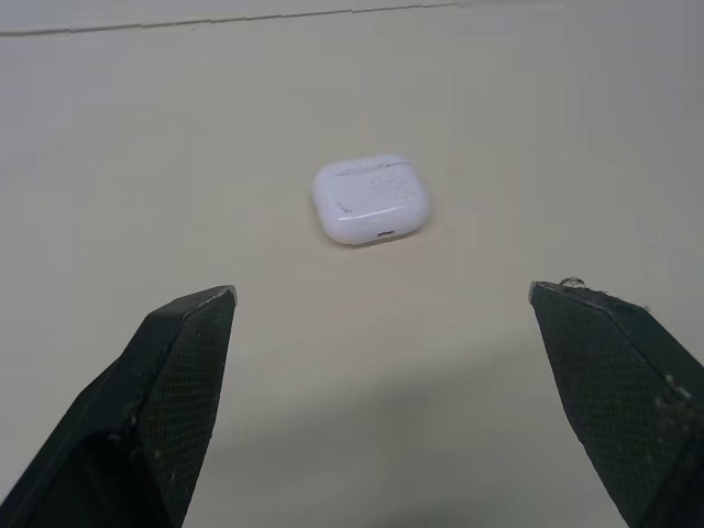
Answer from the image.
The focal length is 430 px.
The distance from the camera to pixel <617, 416> is 69 mm.
From the lens, pixel <595, 362> is about 75 mm away.
Of pixel <653, 424> and pixel <395, 156>, the lower depth value goes to pixel <653, 424>.
Out of pixel <417, 200> and pixel <195, 306>, closest to the camera is pixel <195, 306>.
